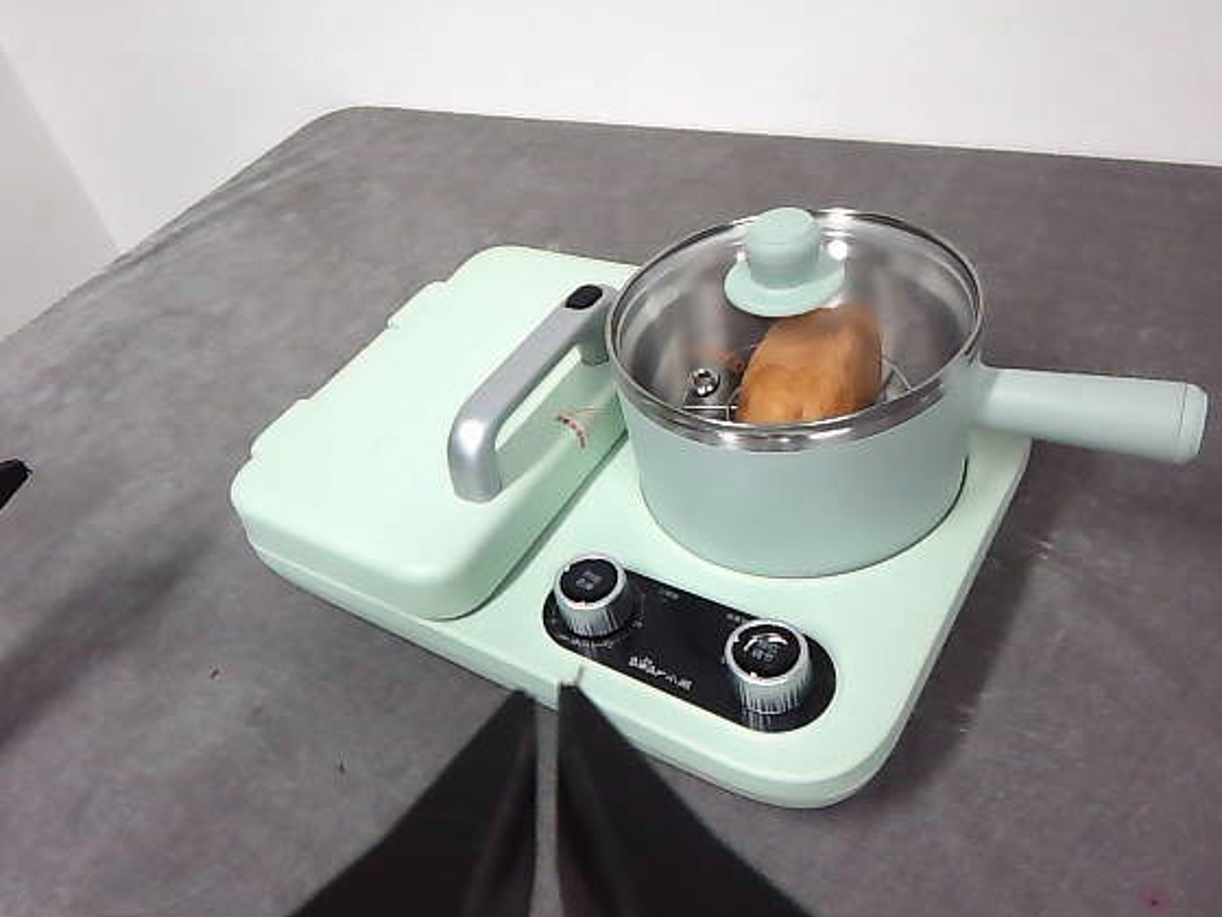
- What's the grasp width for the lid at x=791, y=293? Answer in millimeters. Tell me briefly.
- Something like 100 mm.
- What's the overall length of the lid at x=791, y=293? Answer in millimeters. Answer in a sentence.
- It measures roughly 154 mm.
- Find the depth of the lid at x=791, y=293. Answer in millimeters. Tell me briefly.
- Approximately 402 mm.
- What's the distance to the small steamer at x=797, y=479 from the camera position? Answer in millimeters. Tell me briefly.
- 392 mm, roughly.
